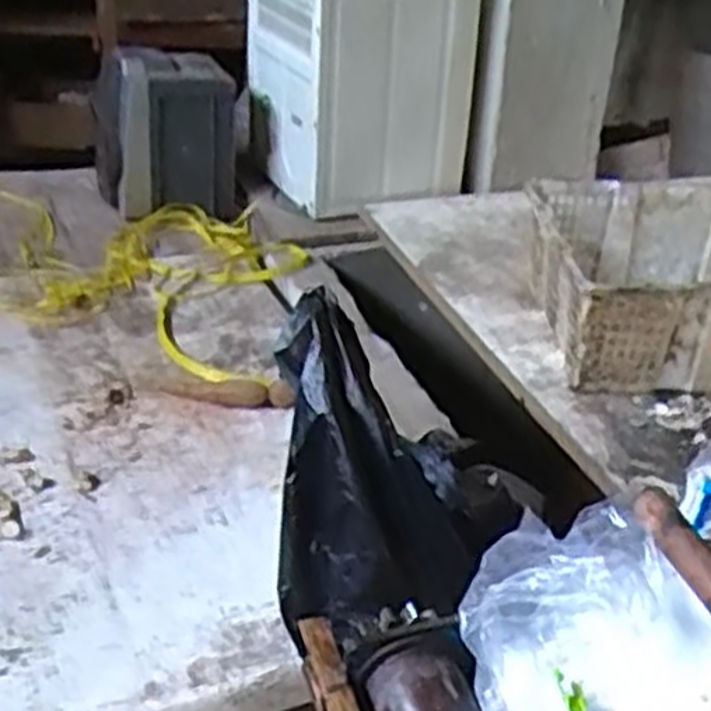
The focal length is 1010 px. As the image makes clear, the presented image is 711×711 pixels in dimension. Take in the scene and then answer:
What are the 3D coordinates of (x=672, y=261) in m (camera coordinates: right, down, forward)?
(0.487, -0.145, 1.525)

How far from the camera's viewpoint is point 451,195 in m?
1.789

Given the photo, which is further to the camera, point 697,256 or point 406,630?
point 697,256

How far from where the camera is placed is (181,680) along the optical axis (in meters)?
0.888

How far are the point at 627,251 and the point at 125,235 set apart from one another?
31.65 inches

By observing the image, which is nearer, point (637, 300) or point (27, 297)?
point (637, 300)

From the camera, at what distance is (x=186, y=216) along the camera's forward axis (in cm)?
174.6

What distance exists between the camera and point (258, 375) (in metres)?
1.340

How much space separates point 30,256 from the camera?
1576 millimetres

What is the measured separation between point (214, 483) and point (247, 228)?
728 mm

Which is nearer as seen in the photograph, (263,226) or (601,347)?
(601,347)

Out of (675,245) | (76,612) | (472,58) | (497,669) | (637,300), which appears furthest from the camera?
(472,58)

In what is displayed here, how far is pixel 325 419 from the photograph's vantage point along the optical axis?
34.48 inches

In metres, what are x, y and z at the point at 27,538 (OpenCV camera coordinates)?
(-0.331, 0.185, 1.031)

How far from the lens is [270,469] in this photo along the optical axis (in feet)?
3.815

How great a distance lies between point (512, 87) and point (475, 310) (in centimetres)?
50.6

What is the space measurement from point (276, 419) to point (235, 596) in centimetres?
33.2

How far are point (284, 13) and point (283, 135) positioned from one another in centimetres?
20.3

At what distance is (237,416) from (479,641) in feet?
2.425

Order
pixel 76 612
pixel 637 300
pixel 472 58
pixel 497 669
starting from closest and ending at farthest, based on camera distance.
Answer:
1. pixel 497 669
2. pixel 76 612
3. pixel 637 300
4. pixel 472 58

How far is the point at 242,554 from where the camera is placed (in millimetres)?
1025

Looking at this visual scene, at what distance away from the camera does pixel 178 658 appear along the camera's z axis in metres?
0.906

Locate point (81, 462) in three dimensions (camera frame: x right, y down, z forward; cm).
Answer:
(-31.0, 12.2, 115.7)
